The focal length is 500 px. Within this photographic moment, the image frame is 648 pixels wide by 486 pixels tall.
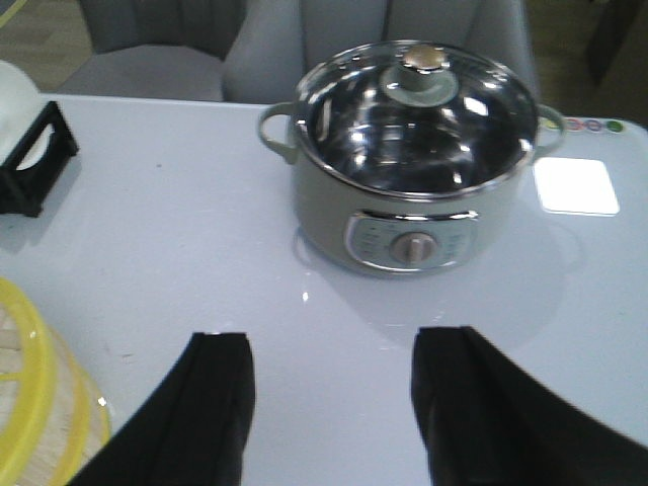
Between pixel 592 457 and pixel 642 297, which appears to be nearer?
pixel 592 457

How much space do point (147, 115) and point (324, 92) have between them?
1.073ft

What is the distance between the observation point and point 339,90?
0.507 meters

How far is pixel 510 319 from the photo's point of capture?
0.510 metres

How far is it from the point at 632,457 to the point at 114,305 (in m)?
0.520

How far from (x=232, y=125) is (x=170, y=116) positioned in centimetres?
9.1

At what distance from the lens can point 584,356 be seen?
0.485m

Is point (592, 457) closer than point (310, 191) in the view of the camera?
Yes

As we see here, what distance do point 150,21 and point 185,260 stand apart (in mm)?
1016

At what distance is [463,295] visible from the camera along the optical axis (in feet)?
1.731

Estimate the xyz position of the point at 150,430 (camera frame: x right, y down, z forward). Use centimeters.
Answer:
(-2.7, 3.1, 7.9)

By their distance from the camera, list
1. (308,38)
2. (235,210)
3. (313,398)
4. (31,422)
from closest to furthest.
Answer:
(31,422), (313,398), (235,210), (308,38)

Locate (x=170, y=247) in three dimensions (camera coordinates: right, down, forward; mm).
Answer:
(-171, 18, 568)

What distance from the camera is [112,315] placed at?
51.1 cm

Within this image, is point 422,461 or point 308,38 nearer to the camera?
point 422,461

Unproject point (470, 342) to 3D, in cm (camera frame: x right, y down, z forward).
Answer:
(3.1, 2.3, 10.4)

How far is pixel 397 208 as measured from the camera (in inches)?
16.96

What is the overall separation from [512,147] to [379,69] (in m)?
0.156

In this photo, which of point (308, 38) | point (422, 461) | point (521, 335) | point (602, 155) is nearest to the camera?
point (422, 461)

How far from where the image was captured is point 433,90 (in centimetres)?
46.2

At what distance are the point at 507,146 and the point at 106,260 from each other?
0.434 metres

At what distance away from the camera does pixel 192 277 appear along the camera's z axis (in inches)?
21.28

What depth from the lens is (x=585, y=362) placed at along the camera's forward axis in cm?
48.1
